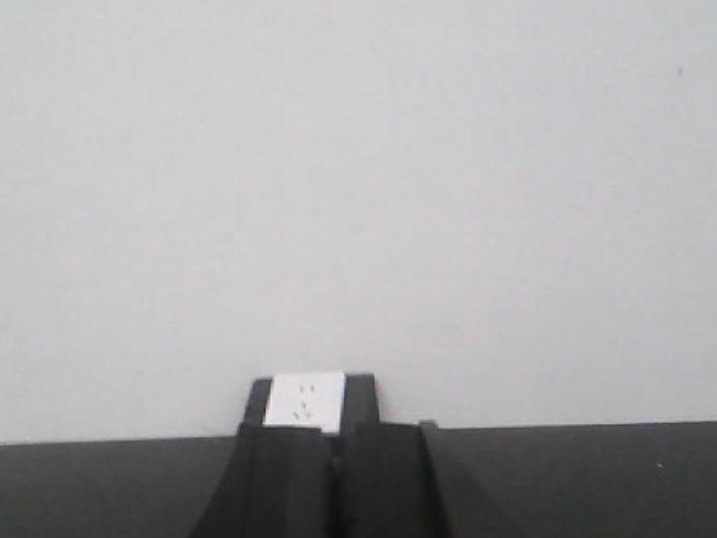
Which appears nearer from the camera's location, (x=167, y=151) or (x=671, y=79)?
(x=671, y=79)

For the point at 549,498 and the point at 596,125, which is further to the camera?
the point at 596,125

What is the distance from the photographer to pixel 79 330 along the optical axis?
3.150 ft

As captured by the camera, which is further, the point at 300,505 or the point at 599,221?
the point at 599,221

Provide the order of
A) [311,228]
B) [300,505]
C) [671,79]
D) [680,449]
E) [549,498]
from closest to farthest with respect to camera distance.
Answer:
[300,505] → [549,498] → [680,449] → [671,79] → [311,228]

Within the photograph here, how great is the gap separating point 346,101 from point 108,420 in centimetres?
48.6

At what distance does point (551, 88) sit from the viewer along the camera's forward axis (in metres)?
0.836

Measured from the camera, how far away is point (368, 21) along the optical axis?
856mm

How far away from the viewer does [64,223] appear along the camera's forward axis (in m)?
0.944

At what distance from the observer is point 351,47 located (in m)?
0.862

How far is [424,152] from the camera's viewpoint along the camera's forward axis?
0.865 meters

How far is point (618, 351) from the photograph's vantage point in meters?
0.861

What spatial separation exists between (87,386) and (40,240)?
0.188m

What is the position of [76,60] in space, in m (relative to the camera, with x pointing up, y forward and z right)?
(0.243, 0.914, -0.328)

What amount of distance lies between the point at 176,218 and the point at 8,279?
0.235 meters

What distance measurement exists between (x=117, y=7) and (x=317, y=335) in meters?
0.440

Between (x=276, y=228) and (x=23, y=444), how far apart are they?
0.437m

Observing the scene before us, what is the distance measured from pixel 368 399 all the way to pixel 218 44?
0.432 meters

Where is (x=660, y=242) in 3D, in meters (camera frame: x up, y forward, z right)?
(0.028, 0.840, 0.316)

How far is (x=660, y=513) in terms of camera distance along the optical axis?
630 mm

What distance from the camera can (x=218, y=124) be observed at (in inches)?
35.30

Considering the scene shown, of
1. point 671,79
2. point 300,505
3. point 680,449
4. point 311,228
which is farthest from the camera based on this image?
point 311,228

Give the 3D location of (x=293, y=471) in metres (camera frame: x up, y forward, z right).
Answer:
(-0.026, 0.102, -0.008)
